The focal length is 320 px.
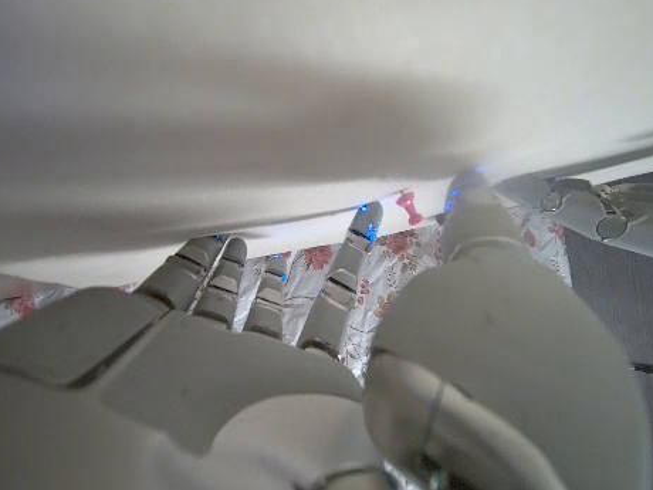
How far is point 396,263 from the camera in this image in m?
0.748

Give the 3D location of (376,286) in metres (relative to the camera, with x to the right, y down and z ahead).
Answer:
(0.111, 0.086, 0.714)

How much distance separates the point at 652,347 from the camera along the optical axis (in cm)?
178.8

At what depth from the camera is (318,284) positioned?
2.155 ft

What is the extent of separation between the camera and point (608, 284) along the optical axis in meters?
1.909

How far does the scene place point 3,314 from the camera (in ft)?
1.436

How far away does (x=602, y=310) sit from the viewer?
1942mm

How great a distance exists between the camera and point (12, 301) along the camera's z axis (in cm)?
44.4

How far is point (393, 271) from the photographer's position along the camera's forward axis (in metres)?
0.739

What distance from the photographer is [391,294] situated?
72.2 centimetres
